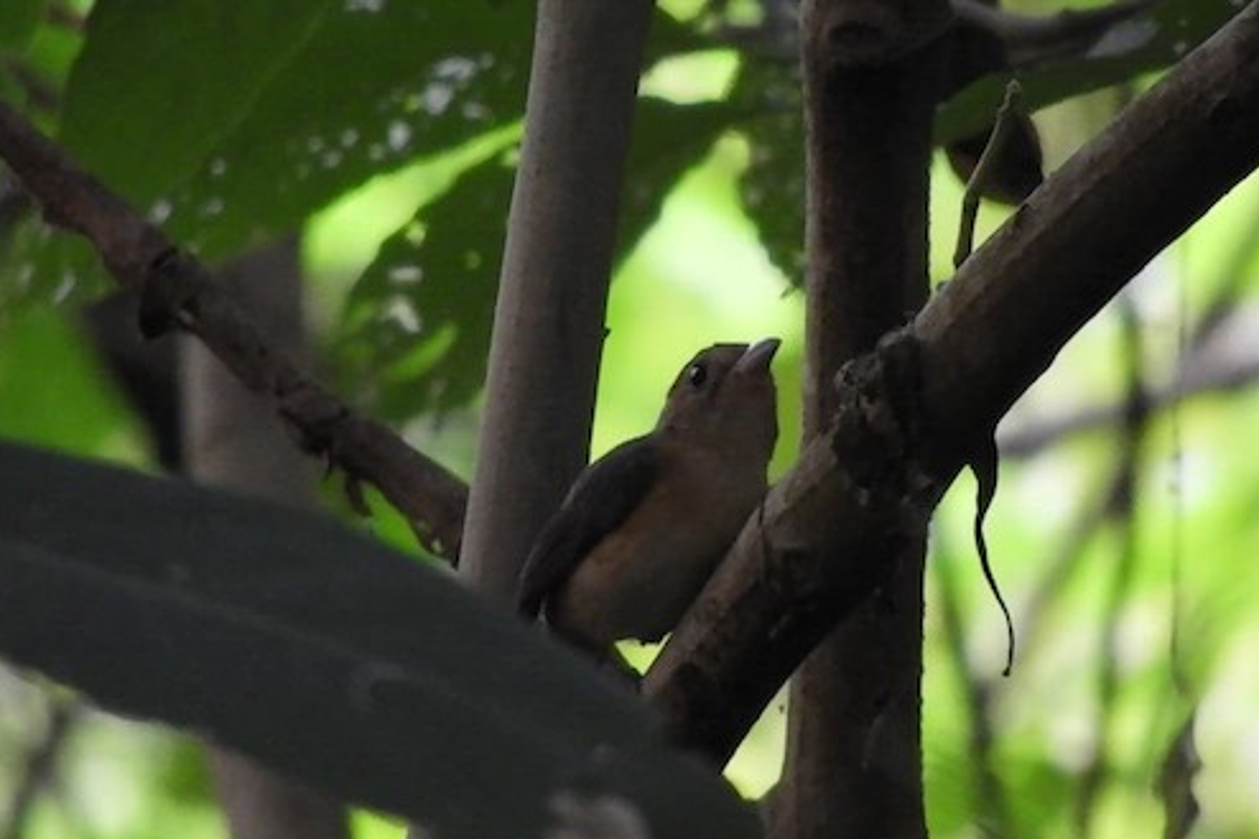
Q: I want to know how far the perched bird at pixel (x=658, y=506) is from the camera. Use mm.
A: 1041
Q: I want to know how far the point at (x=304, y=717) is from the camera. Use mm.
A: 596
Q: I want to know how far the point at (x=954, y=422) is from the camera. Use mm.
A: 717
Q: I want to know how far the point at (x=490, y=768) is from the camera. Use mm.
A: 595
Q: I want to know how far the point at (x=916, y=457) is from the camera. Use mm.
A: 716
